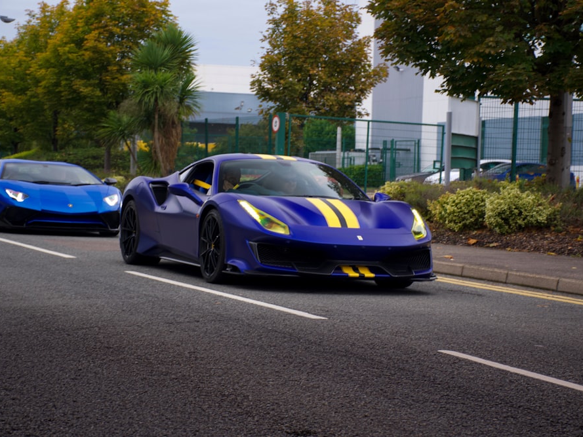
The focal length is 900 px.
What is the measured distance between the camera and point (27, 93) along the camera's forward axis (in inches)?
1553

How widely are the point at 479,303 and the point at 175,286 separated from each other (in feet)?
9.01

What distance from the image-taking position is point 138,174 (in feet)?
95.4

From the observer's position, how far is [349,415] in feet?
12.9

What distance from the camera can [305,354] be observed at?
521 cm

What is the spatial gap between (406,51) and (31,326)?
436 inches

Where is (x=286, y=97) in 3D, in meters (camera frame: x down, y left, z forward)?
(-4.55, 0.17, 33.66)

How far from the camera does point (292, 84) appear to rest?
108 feet

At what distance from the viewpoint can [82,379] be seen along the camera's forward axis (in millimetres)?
4547

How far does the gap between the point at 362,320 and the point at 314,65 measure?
27589 mm

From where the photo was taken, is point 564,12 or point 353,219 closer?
point 353,219

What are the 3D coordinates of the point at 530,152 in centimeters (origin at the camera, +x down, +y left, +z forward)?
(-142, -516, 1937)

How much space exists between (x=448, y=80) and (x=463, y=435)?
42.1 ft

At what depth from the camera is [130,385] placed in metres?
4.43

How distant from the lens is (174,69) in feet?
91.4

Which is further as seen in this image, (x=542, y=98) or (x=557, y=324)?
(x=542, y=98)

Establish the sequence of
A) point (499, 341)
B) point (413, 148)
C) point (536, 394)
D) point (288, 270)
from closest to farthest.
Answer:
point (536, 394) → point (499, 341) → point (288, 270) → point (413, 148)

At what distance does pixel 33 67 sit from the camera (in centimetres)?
3705

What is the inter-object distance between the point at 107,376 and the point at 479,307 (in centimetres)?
384

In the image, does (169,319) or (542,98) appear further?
(542,98)

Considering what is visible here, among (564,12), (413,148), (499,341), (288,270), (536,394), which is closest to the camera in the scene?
(536,394)

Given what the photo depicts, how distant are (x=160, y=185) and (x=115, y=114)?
19.7 meters

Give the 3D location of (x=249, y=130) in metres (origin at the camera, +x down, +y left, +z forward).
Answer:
(-3.00, 1.43, 30.67)
